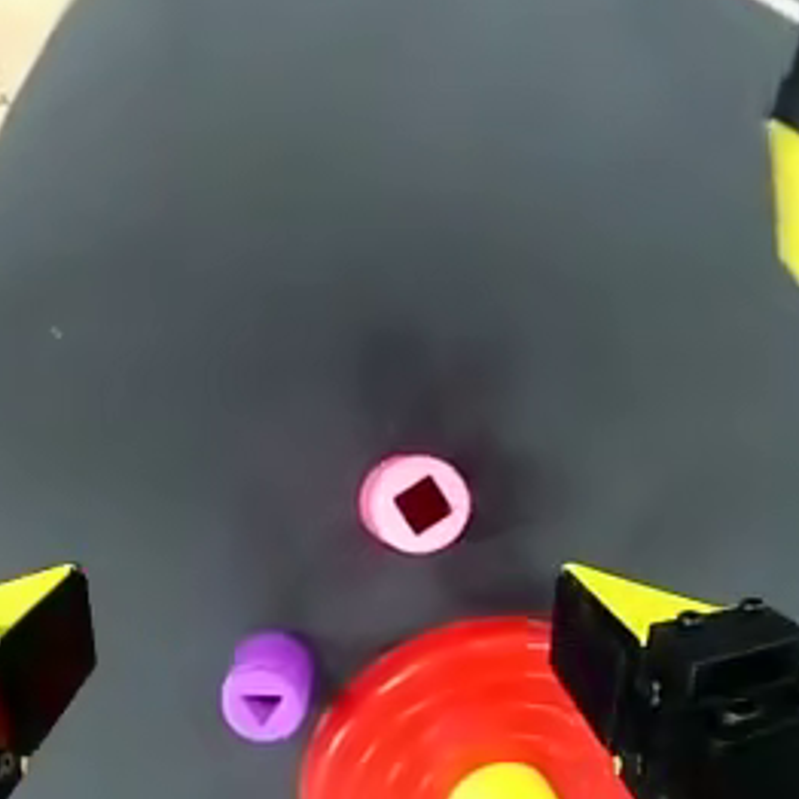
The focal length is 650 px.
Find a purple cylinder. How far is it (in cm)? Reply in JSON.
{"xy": [269, 684], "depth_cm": 20.8}
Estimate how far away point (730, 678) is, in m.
0.062
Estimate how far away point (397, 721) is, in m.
0.233
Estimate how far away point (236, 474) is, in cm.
27.6
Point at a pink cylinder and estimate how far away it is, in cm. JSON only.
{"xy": [413, 501], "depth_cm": 22.7}
